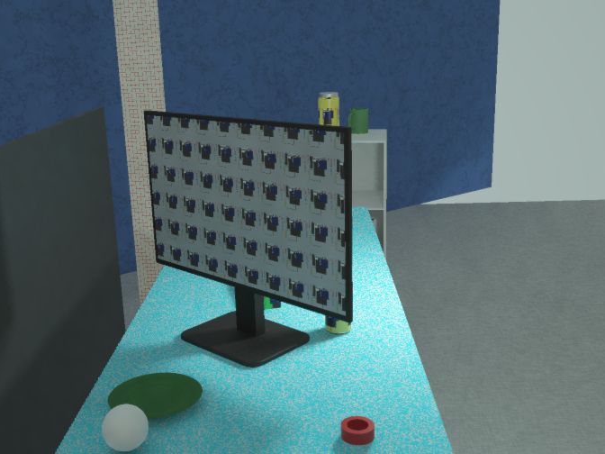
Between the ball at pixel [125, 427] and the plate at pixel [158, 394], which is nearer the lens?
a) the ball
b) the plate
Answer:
a) the ball
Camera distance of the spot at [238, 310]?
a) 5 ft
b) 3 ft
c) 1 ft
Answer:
a) 5 ft
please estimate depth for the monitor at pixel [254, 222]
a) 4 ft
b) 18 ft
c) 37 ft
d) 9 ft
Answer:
a) 4 ft
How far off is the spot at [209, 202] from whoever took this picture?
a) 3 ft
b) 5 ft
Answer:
b) 5 ft
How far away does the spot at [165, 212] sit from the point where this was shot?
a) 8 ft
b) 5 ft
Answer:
b) 5 ft
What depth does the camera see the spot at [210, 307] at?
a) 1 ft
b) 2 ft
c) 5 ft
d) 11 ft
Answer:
c) 5 ft
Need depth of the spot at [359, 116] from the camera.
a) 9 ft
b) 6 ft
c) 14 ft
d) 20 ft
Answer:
a) 9 ft
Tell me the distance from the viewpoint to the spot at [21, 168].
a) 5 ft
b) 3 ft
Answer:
a) 5 ft
